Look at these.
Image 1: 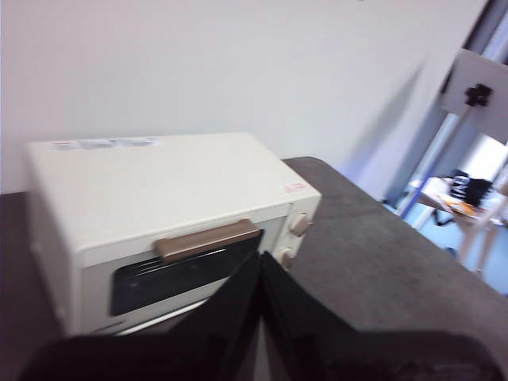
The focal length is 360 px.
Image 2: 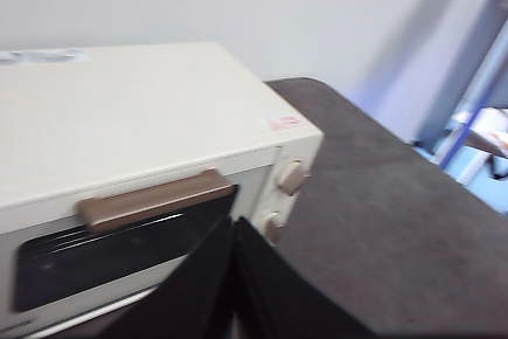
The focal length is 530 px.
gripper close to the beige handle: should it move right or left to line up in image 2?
left
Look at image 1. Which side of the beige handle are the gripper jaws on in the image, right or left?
right
